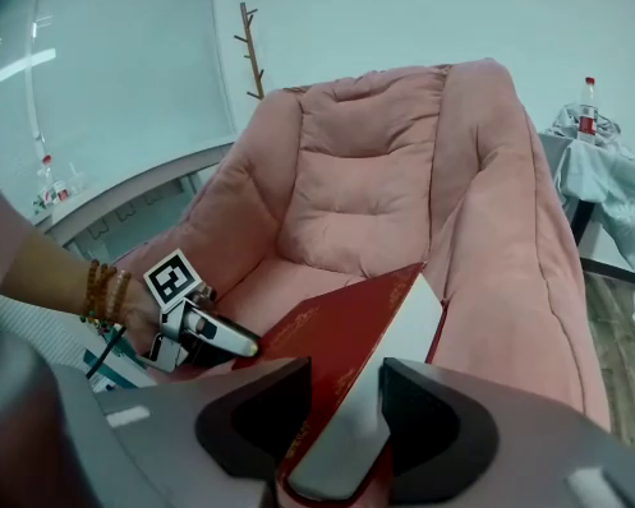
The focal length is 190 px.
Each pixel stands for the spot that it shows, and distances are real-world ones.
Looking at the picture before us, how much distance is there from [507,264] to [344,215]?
1.231ft

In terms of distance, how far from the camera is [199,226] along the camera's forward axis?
37.9cm

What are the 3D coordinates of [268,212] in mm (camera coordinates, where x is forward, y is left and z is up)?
(487, 123, 105)

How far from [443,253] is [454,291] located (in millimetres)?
78

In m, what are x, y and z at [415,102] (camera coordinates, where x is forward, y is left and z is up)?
(0.322, -0.195, 0.329)

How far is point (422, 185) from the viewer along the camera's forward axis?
0.33 metres

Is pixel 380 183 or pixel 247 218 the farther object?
pixel 247 218

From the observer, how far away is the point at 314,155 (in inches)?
18.92

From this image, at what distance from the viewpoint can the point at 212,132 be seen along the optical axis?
1099 mm

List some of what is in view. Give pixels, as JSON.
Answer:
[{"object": "bottle", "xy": [589, 92]}]

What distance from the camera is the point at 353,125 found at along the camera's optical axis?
403mm

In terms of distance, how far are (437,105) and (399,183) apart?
204 mm

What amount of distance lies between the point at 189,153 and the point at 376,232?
0.58m

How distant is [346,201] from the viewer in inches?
17.56

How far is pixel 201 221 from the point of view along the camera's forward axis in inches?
15.18

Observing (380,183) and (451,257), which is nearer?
(451,257)

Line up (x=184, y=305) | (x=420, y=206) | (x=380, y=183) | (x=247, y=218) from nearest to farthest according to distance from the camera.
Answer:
(x=184, y=305) → (x=420, y=206) → (x=380, y=183) → (x=247, y=218)

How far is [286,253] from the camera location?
484 millimetres
